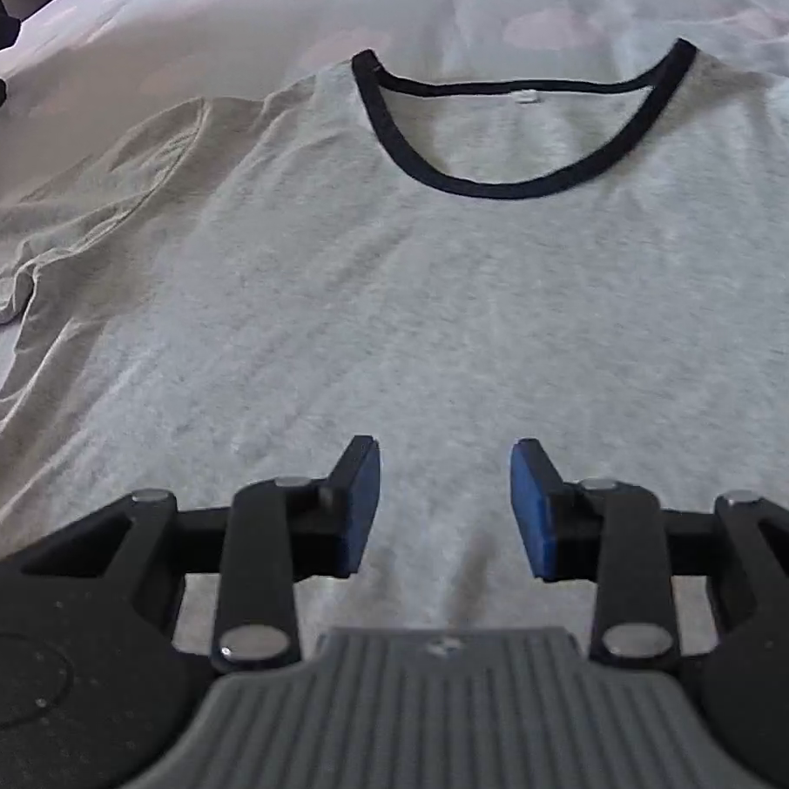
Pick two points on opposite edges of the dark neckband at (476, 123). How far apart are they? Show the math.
Actual span ≈ 15.8 cm
Opposite edges: (373, 127), (658, 117)
Span in pixels = √((658 - 373)² + (127 - 117)²) = 285 px
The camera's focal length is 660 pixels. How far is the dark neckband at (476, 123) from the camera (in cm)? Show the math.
Depth = focal length · actual span / span in pixels = 660 · 15.8 / 285 = 36.6 cm
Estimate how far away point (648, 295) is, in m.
0.253
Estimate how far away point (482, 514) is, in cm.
20.1
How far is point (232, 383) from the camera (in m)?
0.257
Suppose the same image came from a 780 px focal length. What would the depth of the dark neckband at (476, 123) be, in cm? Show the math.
Depth = focal length · actual span / span in pixels = 780 · 15.8 / 285 = 43.2 cm
